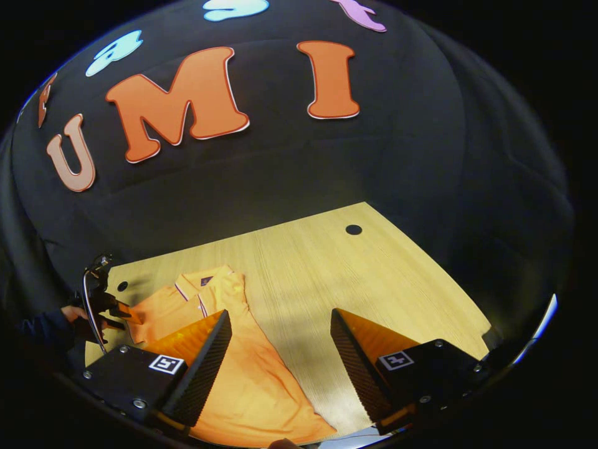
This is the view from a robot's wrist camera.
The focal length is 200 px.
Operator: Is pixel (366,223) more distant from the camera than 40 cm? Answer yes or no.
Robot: yes
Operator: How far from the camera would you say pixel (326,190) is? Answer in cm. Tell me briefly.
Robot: From the lens, pixel (326,190) is about 63.8 cm away.
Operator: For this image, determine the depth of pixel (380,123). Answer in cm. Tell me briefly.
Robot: The distance between the lens and pixel (380,123) is 50.6 cm.
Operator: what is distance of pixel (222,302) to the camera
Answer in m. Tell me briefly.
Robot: In camera coordinates, pixel (222,302) has a depth of 0.413 m.
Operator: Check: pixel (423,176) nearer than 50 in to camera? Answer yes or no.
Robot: yes
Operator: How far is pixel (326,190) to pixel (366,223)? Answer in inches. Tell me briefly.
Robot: In the real scene, pixel (326,190) and pixel (366,223) are separated by 7.2 in, point to point.
